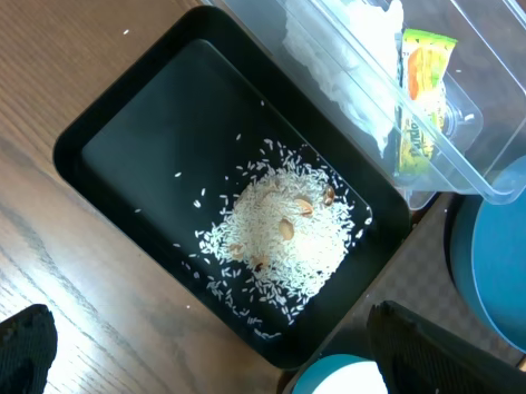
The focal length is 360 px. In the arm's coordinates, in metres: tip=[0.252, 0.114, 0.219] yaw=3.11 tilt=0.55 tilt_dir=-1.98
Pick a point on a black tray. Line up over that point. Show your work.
Black tray: at (203, 92)
Where the gripper would land: (150, 244)
Gap right in the image ≈ 0.045 m
Gap up in the image ≈ 0.138 m
Image right, in the arm's axes = (cos(yaw), sin(yaw)) = (cos(3.11), sin(3.11)) = (-1.000, 0.032)
Image up, in the arm's axes = (-sin(yaw), cos(yaw)) = (-0.032, -1.000)
Move = gap right × image right + gap up × image up = 0.045 × (-1.000, 0.032) + 0.138 × (-0.032, -1.000) = (-0.049, -0.137) m
New position = tip + move = (0.252, 0.114) + (-0.049, -0.137) = (0.203, -0.023) m
Distance to move = √((-0.049)² + (-0.137)²) = 0.145 m
Lined up before the move (within 0.02 m)? 0.145 ≥ 0.02, so no
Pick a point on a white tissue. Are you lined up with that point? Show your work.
White tissue: at (322, 19)
Where the gripper would land: (150, 244)
Gap right in the image ≈ 0.115 m
Gap up in the image ≈ 0.172 m
Image right, in the arm's axes = (cos(yaw), sin(yaw)) = (cos(3.11), sin(3.11)) = (-1.000, 0.032)
Image up, in the arm's axes = (-sin(yaw), cos(yaw)) = (-0.032, -1.000)
Move = gap right × image right + gap up × image up = 0.115 × (-1.000, 0.032) + 0.172 × (-0.032, -1.000) = (-0.121, -0.168) m
New position = tip + move = (0.252, 0.114) + (-0.121, -0.168) = (0.131, -0.054) m
Distance to move = √((-0.121)² + (-0.168)²) = 0.207 m
Lined up (within 0.02 m)? 0.207 ≥ 0.02, so no
